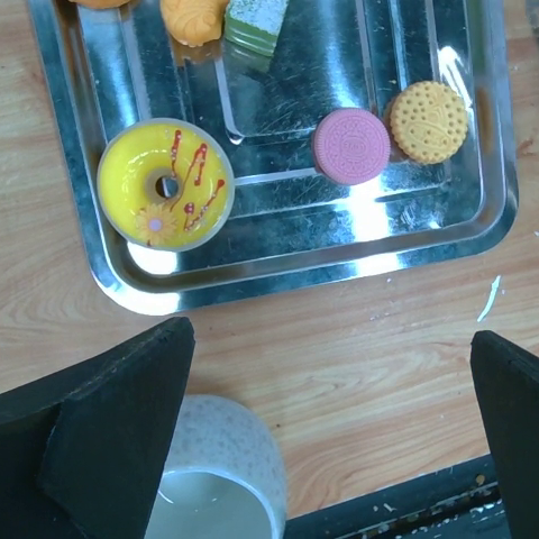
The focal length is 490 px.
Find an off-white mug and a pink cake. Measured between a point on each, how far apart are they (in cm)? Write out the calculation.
Off-white mug: pixel (220, 499), depth ~ 28.9 cm
Pink cake: pixel (353, 139), depth ~ 28.3 cm
Offset across the image ~ 22.8 cm
Depth offset = 28.9 - 28.3 = 0.6 cm
Total distance = sqrt(offset across the image**2 + depth offset**2) = sqrt(22.8**2 + 0.6**2) = 22.8 cm
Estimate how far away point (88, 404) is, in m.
0.086
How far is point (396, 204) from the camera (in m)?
0.303
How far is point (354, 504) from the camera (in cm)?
33.2
